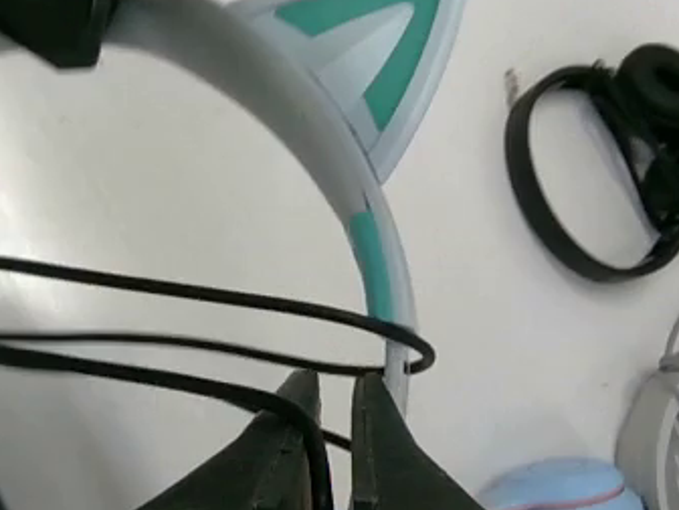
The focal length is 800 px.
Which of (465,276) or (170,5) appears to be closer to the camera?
(170,5)

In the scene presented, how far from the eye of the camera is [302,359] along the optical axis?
0.421 m

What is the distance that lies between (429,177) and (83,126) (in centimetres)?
20.3

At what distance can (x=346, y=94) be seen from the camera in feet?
0.555

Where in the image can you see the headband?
(380, 243)

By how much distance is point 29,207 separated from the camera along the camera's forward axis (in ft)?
1.270

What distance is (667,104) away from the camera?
526mm

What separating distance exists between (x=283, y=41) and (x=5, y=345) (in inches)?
9.81

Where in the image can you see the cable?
[108,338]

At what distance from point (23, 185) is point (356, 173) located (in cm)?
27.8

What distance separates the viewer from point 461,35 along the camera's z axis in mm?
530

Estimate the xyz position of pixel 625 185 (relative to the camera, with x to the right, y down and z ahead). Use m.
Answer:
(0.204, -0.050, 0.560)

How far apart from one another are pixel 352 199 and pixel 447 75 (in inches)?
14.94

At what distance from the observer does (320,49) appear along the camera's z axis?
6.74 inches

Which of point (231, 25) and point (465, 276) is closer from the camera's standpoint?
point (231, 25)

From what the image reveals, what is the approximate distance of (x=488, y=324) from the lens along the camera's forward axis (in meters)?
0.483

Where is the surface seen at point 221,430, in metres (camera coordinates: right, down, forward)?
(-0.059, 0.088, 0.399)

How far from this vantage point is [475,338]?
476 millimetres

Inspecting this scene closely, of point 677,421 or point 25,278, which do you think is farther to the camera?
point 677,421
